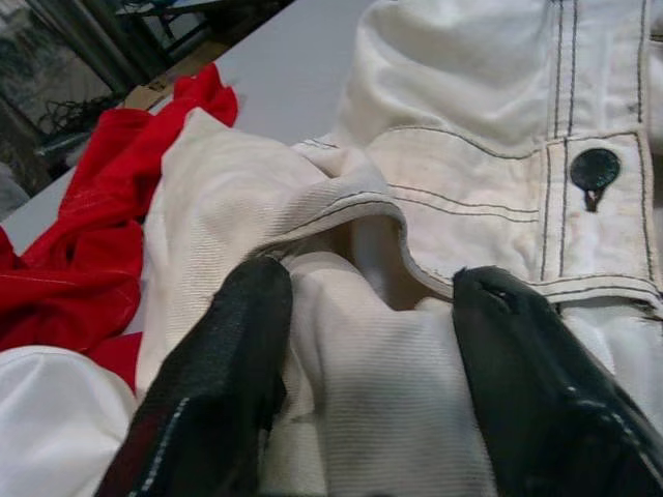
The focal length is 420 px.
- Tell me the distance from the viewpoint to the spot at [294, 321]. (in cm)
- 10.0cm
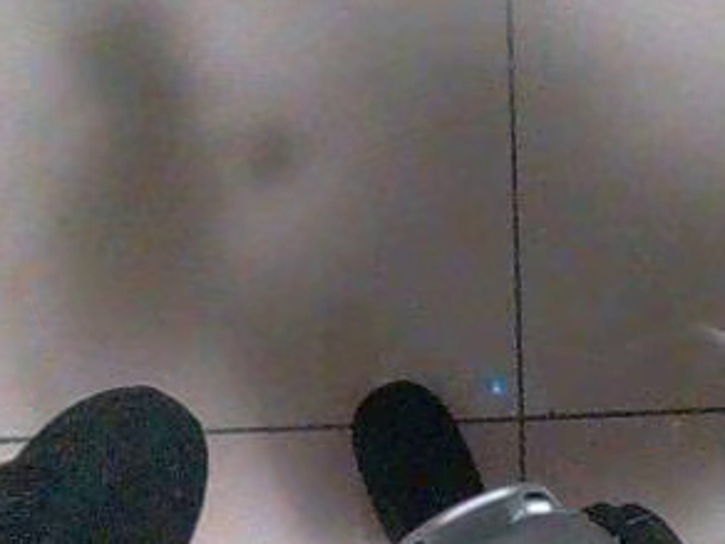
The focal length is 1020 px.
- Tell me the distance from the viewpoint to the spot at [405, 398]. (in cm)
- 60.9cm
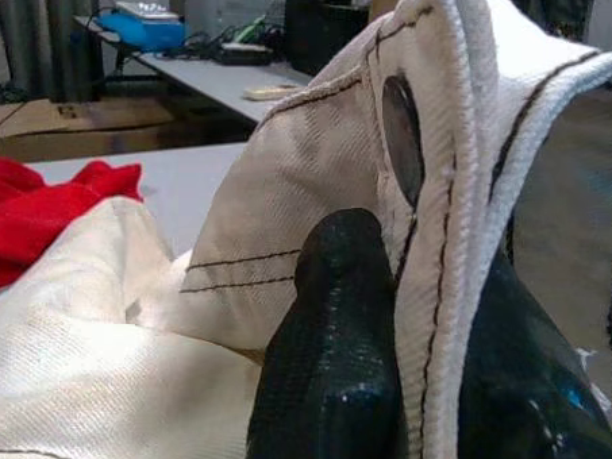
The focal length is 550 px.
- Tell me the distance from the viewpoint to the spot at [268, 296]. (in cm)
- 12.0cm
